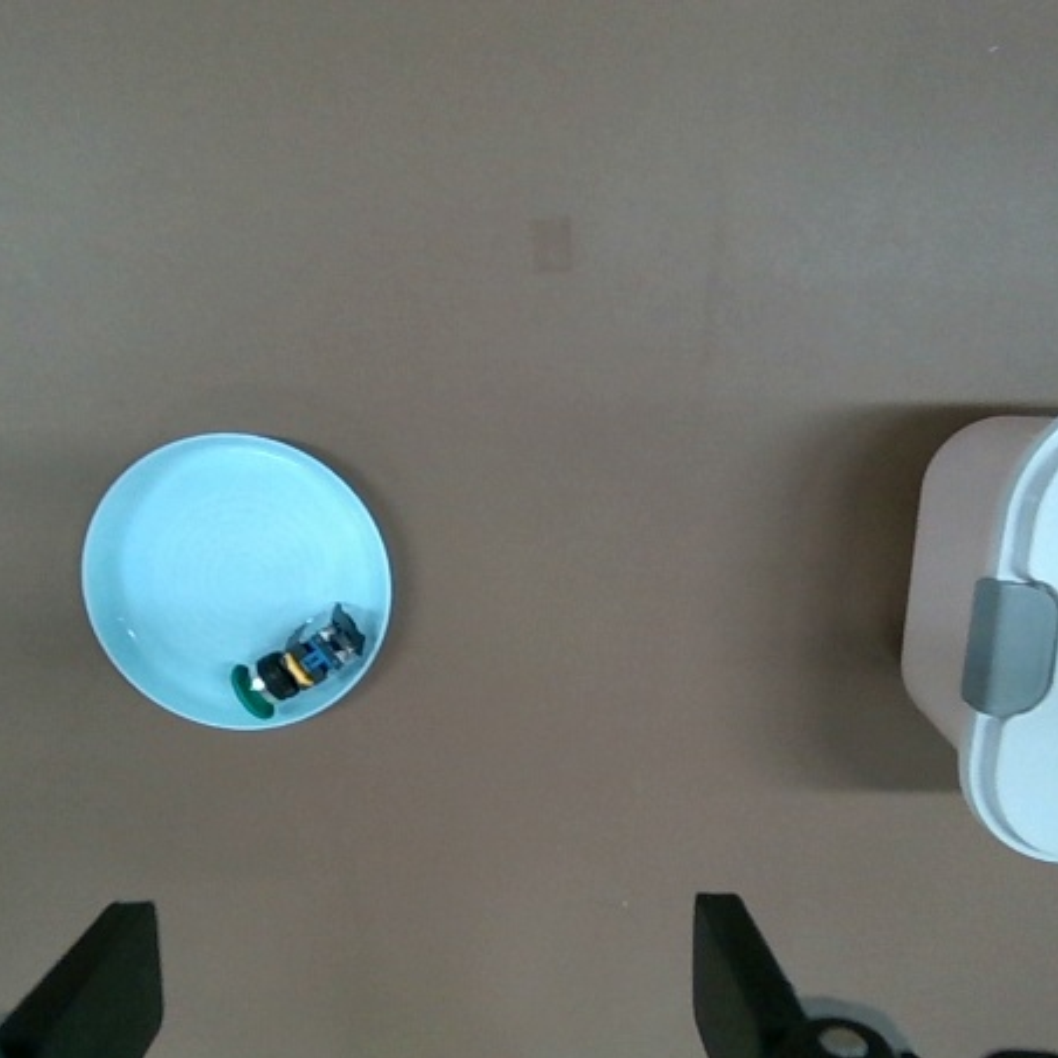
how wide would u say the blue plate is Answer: 185 millimetres.
